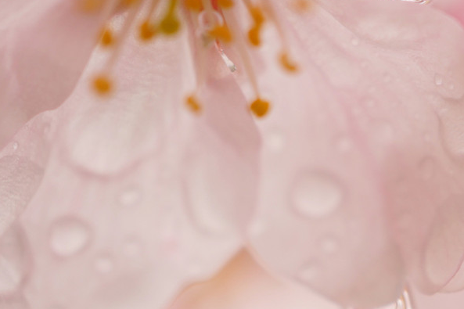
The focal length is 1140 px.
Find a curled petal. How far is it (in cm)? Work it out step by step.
Location: (375, 148)
Edge pixels: (371, 306), (375, 0)
Size in pixels = sqrt((375 - 371)^2 + (306 - 0)^2) = 306 px
Physical size: about 1.3 cm
Distance = focal length * physical size / size in pixels = 1140 * 1.3 / 306 = 4.8 cm
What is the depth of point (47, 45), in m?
0.049
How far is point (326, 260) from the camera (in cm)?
4.9
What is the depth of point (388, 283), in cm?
4.9
